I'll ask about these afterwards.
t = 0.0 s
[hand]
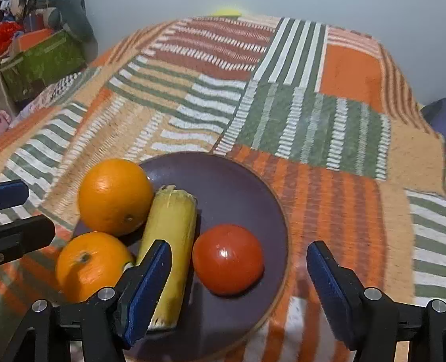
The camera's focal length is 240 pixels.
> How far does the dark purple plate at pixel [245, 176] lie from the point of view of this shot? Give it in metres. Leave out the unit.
0.215
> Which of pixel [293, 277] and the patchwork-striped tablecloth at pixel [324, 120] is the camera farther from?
patchwork-striped tablecloth at pixel [324, 120]
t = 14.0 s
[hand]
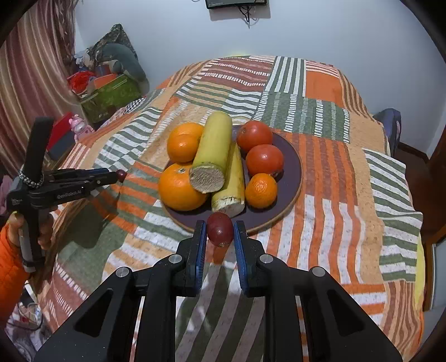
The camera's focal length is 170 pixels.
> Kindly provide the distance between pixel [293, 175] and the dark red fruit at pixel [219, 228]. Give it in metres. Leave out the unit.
0.124
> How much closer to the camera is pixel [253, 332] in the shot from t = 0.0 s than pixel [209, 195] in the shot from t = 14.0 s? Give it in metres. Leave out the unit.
0.066
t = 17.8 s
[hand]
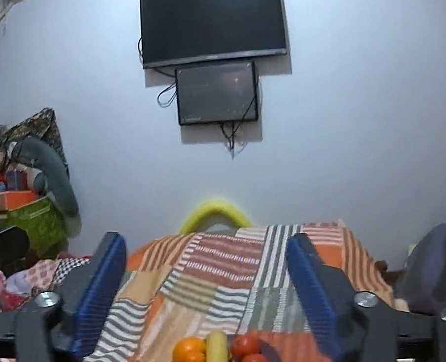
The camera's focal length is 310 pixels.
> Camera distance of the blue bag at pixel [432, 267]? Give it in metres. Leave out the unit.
1.217
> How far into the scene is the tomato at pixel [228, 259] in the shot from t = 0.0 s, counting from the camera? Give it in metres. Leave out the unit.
0.147
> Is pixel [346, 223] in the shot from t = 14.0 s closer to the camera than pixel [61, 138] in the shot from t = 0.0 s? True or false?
True.
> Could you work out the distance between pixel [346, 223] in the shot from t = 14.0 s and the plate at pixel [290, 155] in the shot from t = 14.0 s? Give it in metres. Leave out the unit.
0.115
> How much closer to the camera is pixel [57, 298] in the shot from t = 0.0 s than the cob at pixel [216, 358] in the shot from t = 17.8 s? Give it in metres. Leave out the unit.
0.250
